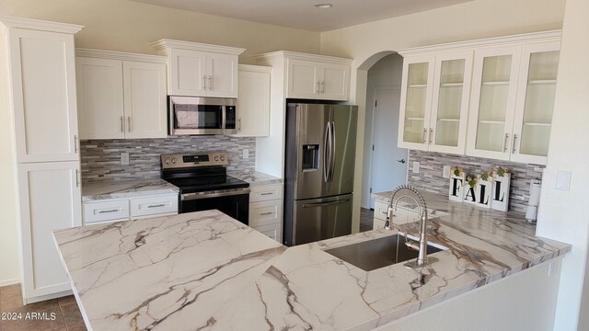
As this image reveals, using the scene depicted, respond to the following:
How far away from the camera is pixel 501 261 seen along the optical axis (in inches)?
80.4

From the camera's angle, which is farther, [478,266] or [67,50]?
[67,50]

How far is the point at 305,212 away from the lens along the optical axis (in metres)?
4.39

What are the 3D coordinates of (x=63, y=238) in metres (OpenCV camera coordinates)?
(-1.23, 0.39, 2.18)

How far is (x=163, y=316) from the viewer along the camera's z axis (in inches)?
54.8

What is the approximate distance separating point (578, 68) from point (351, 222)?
2920mm

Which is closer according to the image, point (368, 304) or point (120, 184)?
point (368, 304)

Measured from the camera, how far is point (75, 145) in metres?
3.26

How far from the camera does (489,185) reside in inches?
131

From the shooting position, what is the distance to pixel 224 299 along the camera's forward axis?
152 cm

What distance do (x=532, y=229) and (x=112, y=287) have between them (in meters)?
2.60

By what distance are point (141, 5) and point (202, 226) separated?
2.57 m

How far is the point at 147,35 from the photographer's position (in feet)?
13.1

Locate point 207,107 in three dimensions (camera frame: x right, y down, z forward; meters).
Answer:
(-0.85, -0.57, 4.00)

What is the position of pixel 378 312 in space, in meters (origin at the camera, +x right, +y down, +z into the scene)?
(0.30, 0.53, 1.48)

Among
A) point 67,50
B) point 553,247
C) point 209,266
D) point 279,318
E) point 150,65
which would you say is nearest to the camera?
point 279,318

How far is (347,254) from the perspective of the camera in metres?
2.25

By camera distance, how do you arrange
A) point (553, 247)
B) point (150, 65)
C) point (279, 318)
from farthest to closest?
point (150, 65)
point (553, 247)
point (279, 318)

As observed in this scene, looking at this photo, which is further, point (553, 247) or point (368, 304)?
point (553, 247)

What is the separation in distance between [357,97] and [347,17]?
2.89 feet

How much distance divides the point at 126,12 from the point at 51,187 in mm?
1778

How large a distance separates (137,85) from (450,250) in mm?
2940

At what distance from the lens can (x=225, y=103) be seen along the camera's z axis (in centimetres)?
410
